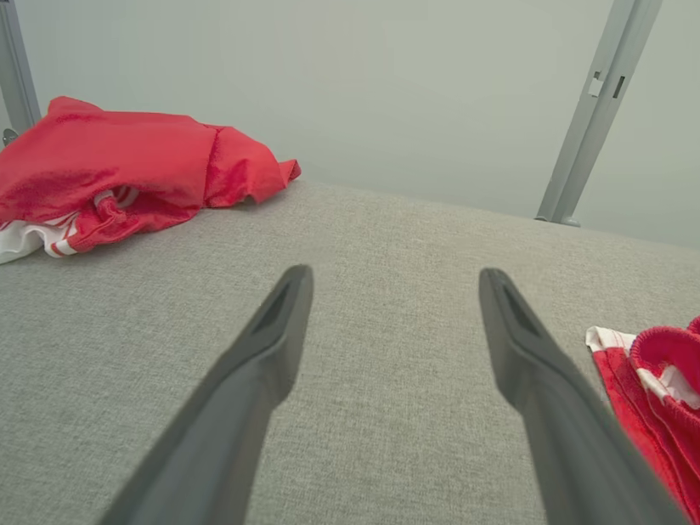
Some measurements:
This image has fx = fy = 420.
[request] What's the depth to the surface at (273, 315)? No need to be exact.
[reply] 4 in
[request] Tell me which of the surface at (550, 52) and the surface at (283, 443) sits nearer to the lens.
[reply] The surface at (283, 443)
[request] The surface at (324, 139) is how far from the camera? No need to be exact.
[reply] 30 in
